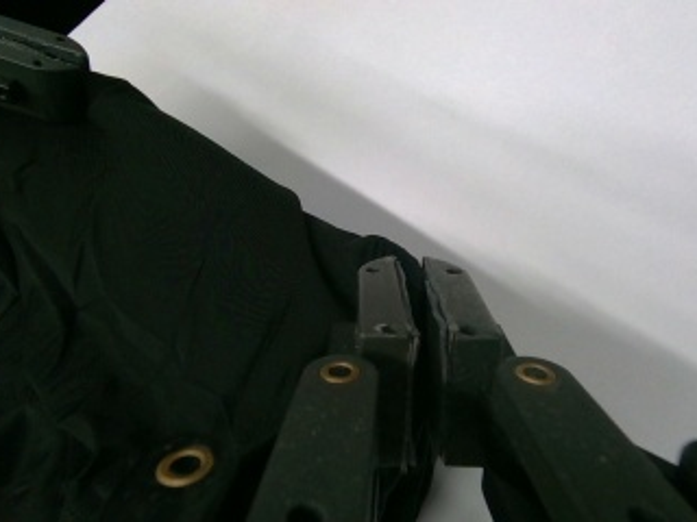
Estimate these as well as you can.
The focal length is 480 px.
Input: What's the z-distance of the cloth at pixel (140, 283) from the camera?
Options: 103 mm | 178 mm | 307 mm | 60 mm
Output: 178 mm
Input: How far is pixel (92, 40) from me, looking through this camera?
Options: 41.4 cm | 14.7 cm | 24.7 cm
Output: 41.4 cm
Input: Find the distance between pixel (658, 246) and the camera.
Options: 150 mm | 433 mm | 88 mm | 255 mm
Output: 150 mm
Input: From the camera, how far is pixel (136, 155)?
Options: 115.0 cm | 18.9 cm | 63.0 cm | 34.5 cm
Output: 18.9 cm
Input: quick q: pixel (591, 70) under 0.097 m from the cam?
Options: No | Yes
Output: No
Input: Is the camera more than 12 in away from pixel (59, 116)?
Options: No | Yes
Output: No
